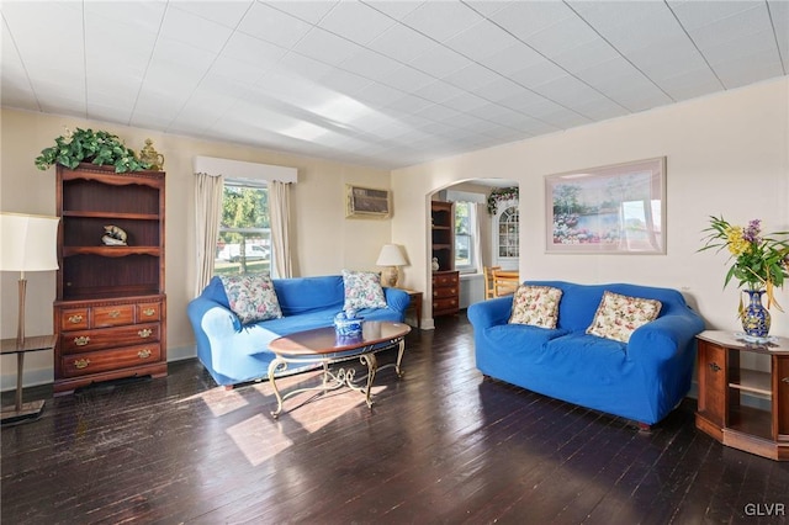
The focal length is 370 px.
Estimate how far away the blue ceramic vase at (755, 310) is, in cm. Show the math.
Edge pixels: (755, 289), (755, 337)
Actual span ≈ 31.4 cm
Span in pixels = 337 − 289 = 48 px
Depth = focal length × actual span / span in pixels = 370 × 31.4 / 48 = 242.0 cm
